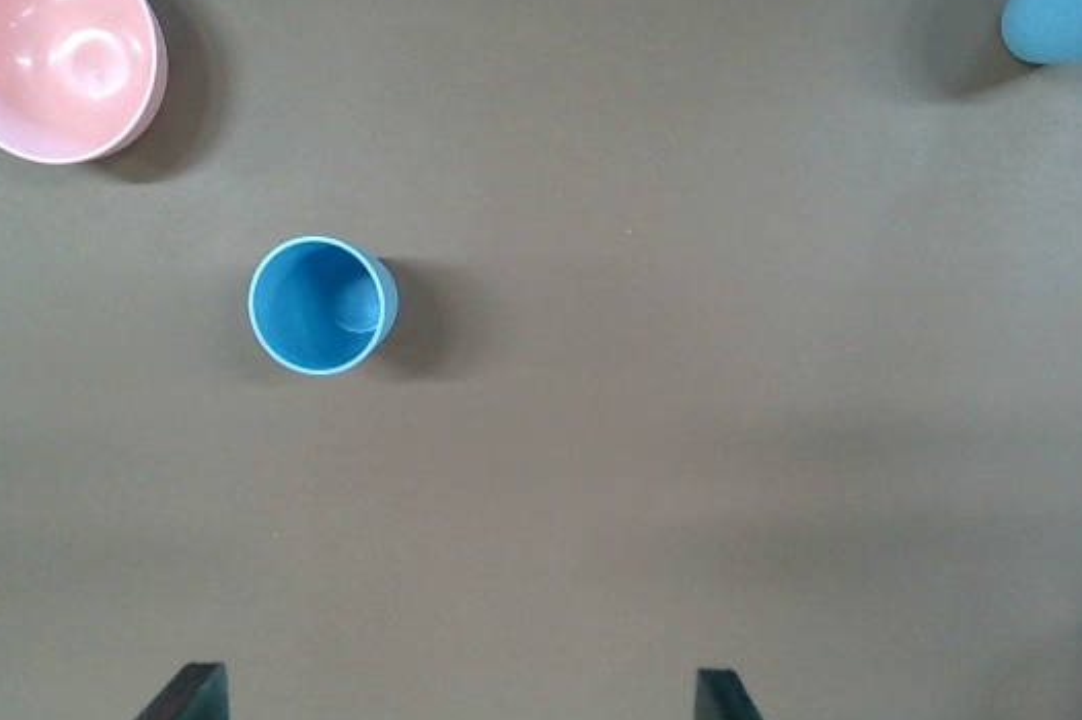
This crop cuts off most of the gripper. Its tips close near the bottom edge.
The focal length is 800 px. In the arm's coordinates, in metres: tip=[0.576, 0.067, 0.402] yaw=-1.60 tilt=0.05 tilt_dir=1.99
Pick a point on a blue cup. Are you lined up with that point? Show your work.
Blue cup: pixel (321, 301)
Going straight down, the gripper lands at: (524, 404)
Error right in the image ≈ -0.138 m
Error up in the image ≈ 0.074 m
Image right, in the arm's axes = (cos(yaw), sin(yaw)) = (cos(-1.60), sin(-1.60)) = (-0.029, -1.000)
Image up, in the arm's axes = (-sin(yaw), cos(yaw)) = (1.000, -0.029)
Move = error right × image right + error up × image up = -0.138 × (-0.029, -1.000) + 0.074 × (1.000, -0.029) = (0.078, 0.136) m
New position = tip + move = (0.576, 0.067) + (0.078, 0.136) = (0.654, 0.203) m
Distance to move = √(0.078² + 0.136²) = 0.157 m
Lined up (within 0.02 m)? 0.157 ≥ 0.02, so no
